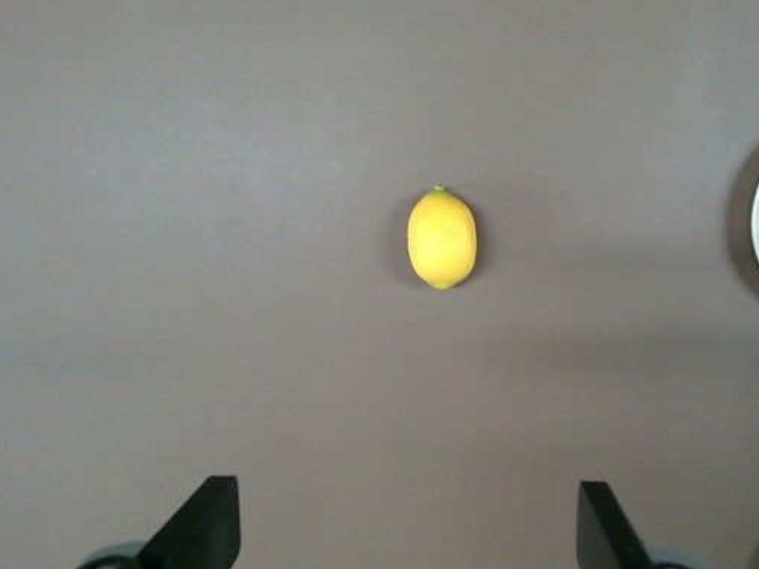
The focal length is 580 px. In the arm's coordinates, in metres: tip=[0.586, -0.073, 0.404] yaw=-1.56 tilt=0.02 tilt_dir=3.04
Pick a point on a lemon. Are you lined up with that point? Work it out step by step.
Lemon: pixel (443, 233)
Going straight down, the gripper lands at: (437, 309)
Gap right in the image: about 0.008 m
Gap up in the image: about 0.075 m
Image right, in the arm's axes = (cos(yaw), sin(yaw)) = (cos(-1.56), sin(-1.56)) = (0.011, -1.000)
Image up, in the arm's axes = (-sin(yaw), cos(yaw)) = (1.000, 0.011)
Move = gap right * image right + gap up * image up = 0.008 * (0.011, -1.000) + 0.075 * (1.000, 0.011) = (0.075, -0.007) m
New position = tip + move = (0.586, -0.073) + (0.075, -0.007) = (0.661, -0.080) m
Length of the move = sqrt(0.075^2 + (-0.007)^2) = 0.075 m
Lined up (within 0.02 m)? 0.075 >= 0.02, so no
